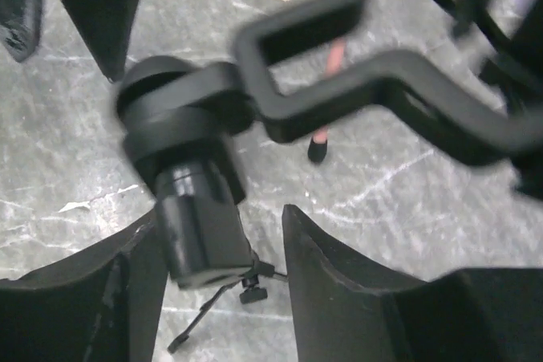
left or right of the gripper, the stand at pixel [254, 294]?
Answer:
That's right.
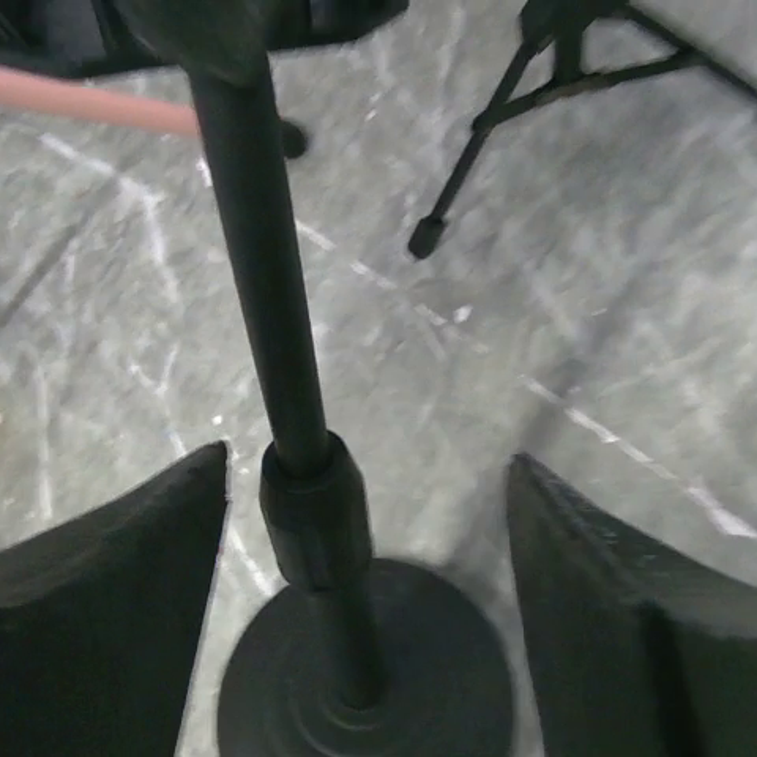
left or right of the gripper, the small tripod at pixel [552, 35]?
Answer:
That's right.
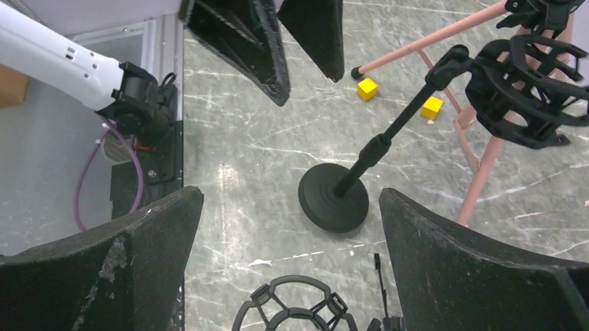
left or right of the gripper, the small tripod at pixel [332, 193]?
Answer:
That's right.
